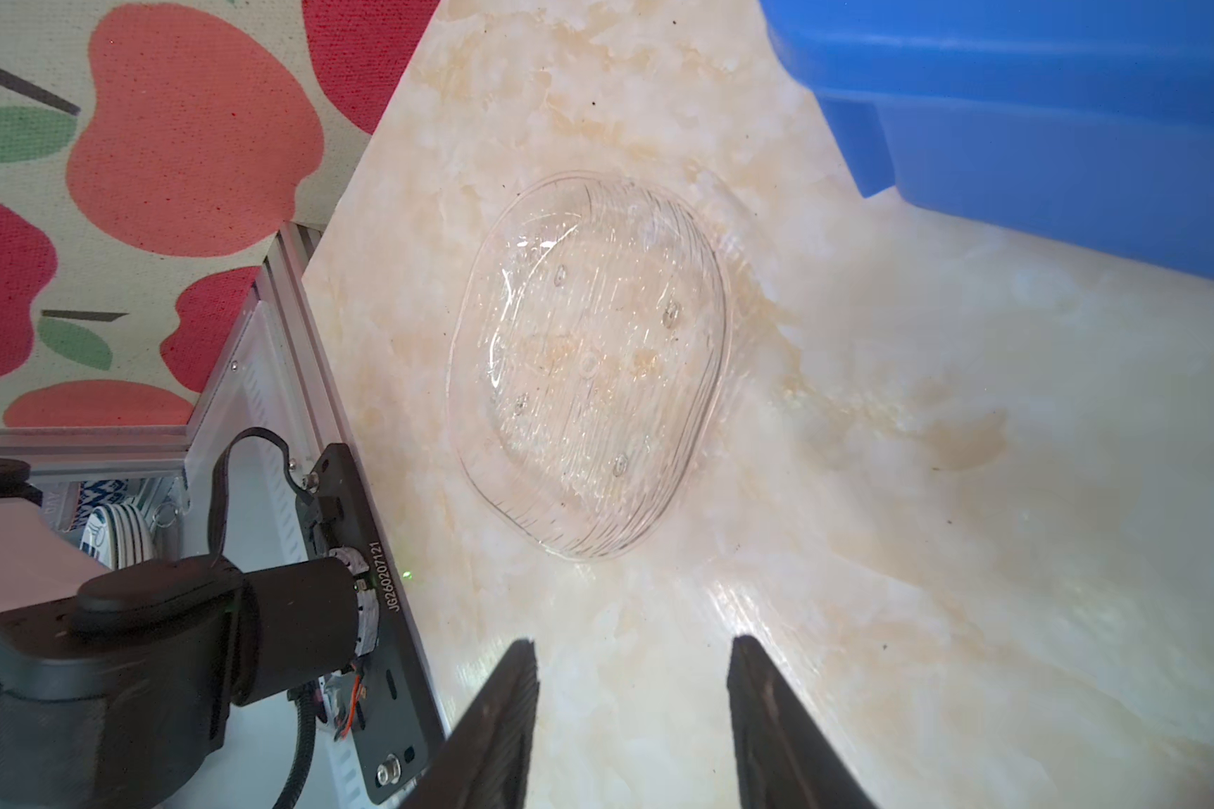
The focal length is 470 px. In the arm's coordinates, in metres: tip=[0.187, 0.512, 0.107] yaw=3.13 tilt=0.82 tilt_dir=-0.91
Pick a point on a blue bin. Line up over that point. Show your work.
Blue bin: at (1096, 101)
Where the gripper would land: (762, 576)
Gap right in the image ≈ 0.076 m
Gap up in the image ≈ 0.079 m
Image right, in the arm's axes = (cos(yaw), sin(yaw)) = (cos(3.13), sin(3.13)) = (-1.000, 0.012)
Image up, in the arm's axes = (-sin(yaw), cos(yaw)) = (-0.012, -1.000)
Move = gap right * image right + gap up * image up = 0.076 * (-1.000, 0.012) + 0.079 * (-0.012, -1.000) = (-0.077, -0.078) m
New position = tip + move = (0.187, 0.512) + (-0.077, -0.078) = (0.110, 0.434) m
Distance to move = sqrt((-0.077)^2 + (-0.078)^2) = 0.110 m
Lined up before moving (within 0.02 m)? 0.110 >= 0.02, so no
